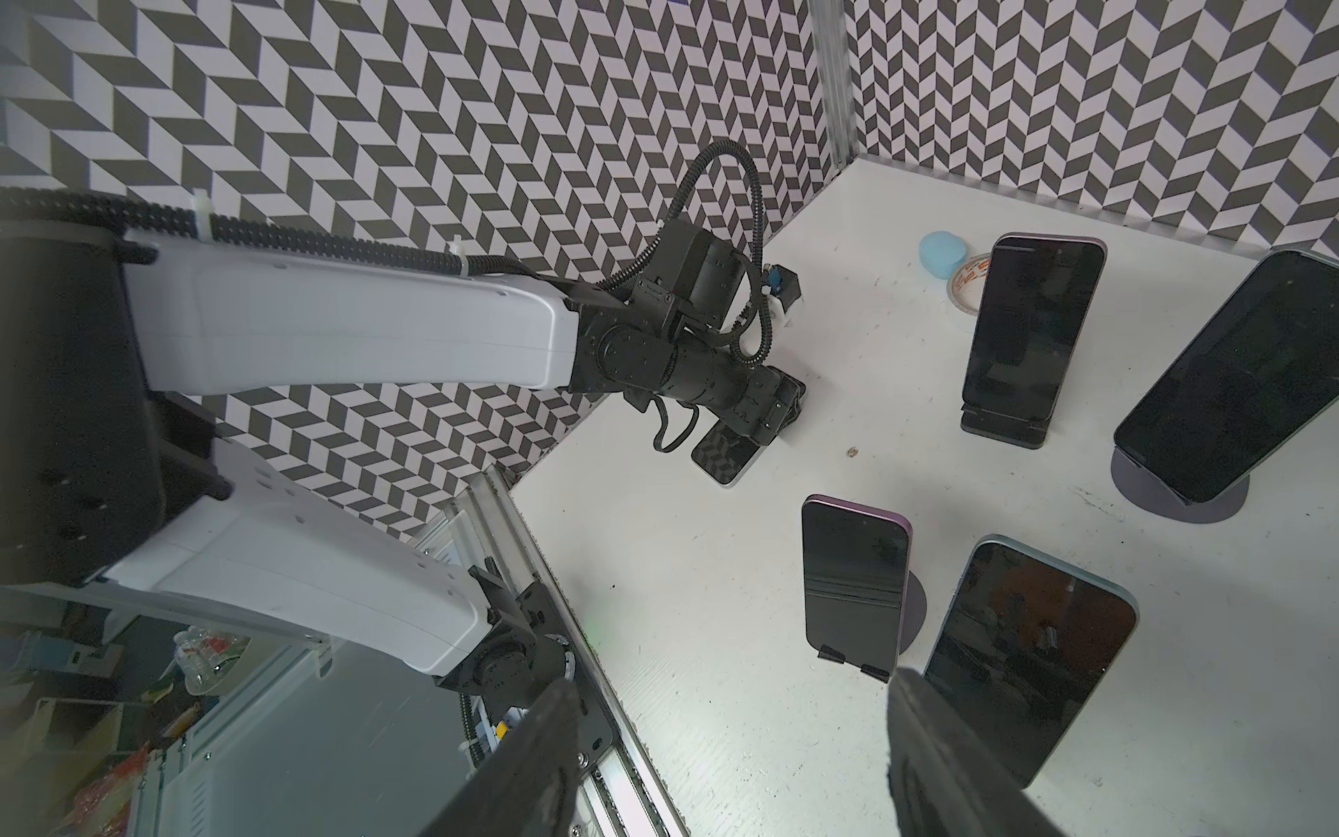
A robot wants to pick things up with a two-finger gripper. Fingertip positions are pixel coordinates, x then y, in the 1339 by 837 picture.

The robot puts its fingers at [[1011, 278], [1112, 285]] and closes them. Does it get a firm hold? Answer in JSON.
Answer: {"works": false, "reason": "finger_hits_object"}

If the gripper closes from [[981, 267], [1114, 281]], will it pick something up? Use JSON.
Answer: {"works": true}

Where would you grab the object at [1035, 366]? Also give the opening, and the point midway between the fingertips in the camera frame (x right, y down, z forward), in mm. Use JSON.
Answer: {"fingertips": [[971, 283], [1118, 283]], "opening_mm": 89, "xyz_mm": [239, -105, 339]}

